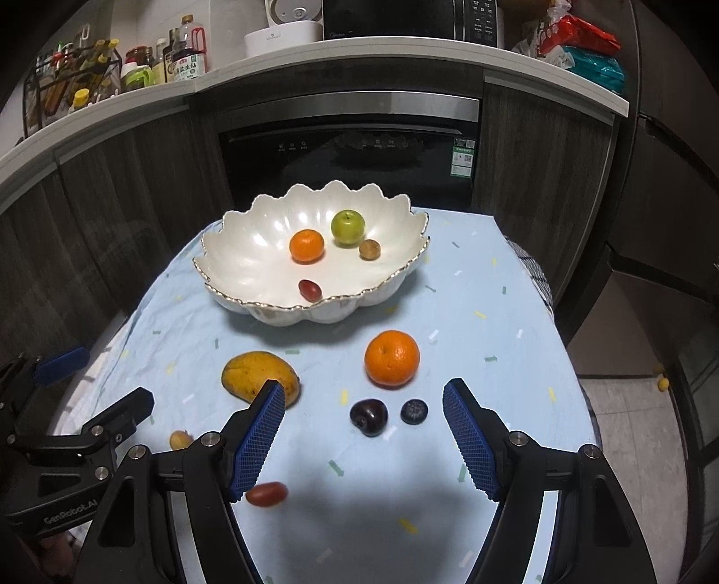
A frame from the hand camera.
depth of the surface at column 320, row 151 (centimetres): 51.8
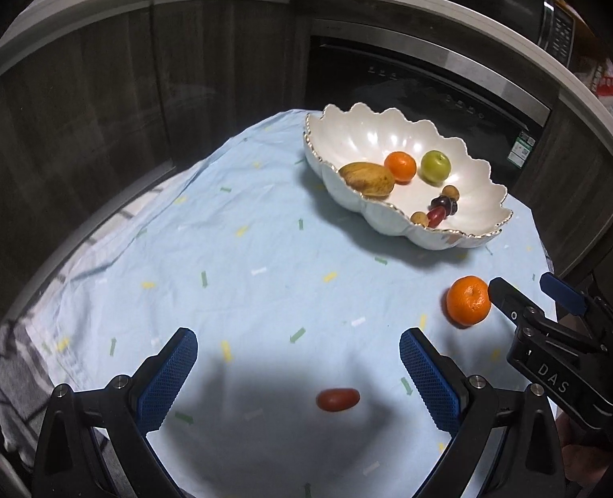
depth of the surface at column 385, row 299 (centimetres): 21.0
